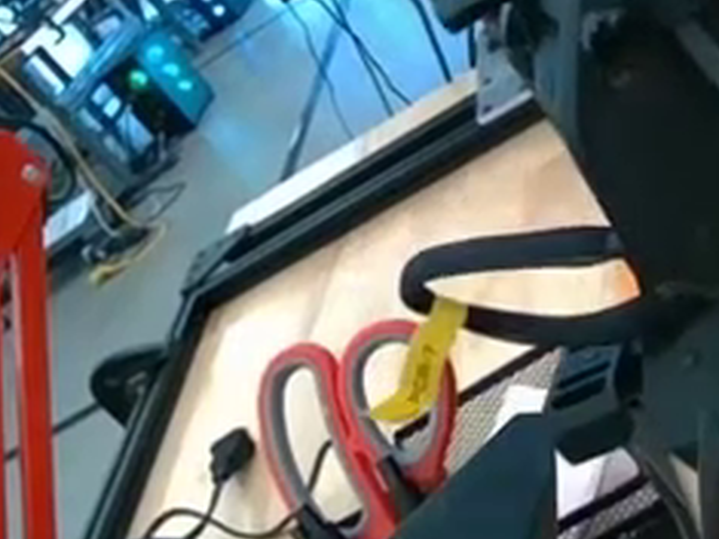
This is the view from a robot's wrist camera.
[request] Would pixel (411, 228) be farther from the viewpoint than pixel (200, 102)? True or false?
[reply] False
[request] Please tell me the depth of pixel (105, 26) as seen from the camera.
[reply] 5.07 m
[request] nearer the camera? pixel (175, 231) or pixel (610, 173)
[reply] Pixel (610, 173)
